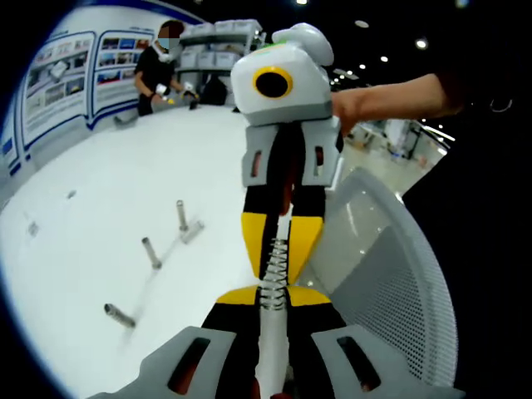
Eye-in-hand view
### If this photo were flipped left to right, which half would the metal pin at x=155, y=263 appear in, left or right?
right

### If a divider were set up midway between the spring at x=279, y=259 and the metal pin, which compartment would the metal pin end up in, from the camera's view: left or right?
left

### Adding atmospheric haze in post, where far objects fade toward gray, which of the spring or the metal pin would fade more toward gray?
the metal pin

